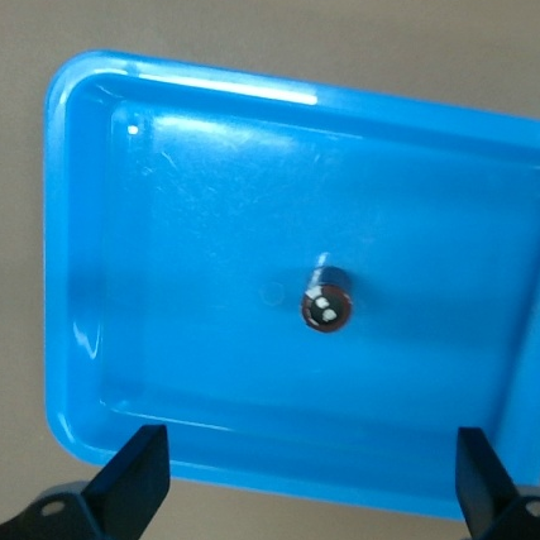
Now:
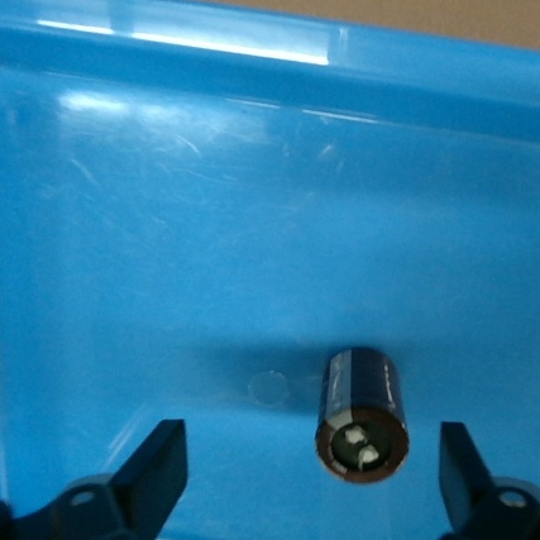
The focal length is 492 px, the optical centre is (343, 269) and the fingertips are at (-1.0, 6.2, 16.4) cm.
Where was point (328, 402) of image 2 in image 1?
[308, 288]
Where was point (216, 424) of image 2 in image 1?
[239, 313]
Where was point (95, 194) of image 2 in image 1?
[174, 172]
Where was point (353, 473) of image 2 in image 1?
[320, 325]
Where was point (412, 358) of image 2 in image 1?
[361, 273]
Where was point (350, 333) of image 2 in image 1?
[323, 257]
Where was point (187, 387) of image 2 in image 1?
[223, 292]
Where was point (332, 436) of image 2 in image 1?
[310, 303]
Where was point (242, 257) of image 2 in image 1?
[259, 211]
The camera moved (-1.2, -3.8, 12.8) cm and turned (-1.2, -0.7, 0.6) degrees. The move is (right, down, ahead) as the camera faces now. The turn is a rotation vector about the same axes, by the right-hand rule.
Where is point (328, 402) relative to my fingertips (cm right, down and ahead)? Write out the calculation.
Match in image 1: (308, 288)
Lens distortion: small
With the camera's turn undone = (308, 288) rotated by (1.2, 0.7, -0.6) degrees = (314, 278)
Disparity in y = 278 - 402 = -124 px
Pixels from centre = 278 - 269 = 9 px
Depth = (focal length · move down - pixels from centre · move ahead) / disparity = (492 · (-3.8) - 9 · 12.8) / (-124) = (-1869.6 - 115.2) / (-124) = -1984.8 / (-124) = 16.0 cm
Right of the camera = (x - centre x) · depth / focal length = (328 - 343) · 16.0 / 492 = -0.5 cm
Down from the camera = (y - centre y) · depth / focal length = (402 - 269) · 16.0 / 492 = 4.3 cm
From the fingertips = (right, down, depth) - fingertips = (-0.5, 4.3, 16.0) - (-1.0, 6.2, 16.4) = (0.5, -1.9, -0.4) cm
If I closed now, would that point be between the fingertips? no
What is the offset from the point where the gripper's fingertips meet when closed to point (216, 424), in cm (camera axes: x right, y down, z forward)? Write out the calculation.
Match in image 1: (239, 313)
Lens distortion: small
With the camera's turn undone = (239, 313) rotated by (1.2, 0.7, -0.6) degrees = (246, 304)
Disparity in y = 304 - 424 = -120 px
Pixels from centre = 304 - 269 = 35 px
Depth = (focal length · move down - pixels from centre · move ahead) / disparity = (492 · (-3.8) - 35 · 12.8) / (-120) = (-1869.6 - 448) / (-120) = -2317.6 / (-120) = 19.3 cm
Right of the camera = (x - centre x) · depth / focal length = (216 - 343) · 19.3 / 492 = -5.0 cm
Down from the camera = (y - centre y) · depth / focal length = (424 - 269) · 19.3 / 492 = 6.1 cm
From the fingertips = (right, down, depth) - fingertips = (-5.0, 6.1, 19.3) - (-1.0, 6.2, 16.4) = (-4.0, -0.1, 2.9) cm
If I closed now, would that point be between the fingertips? no
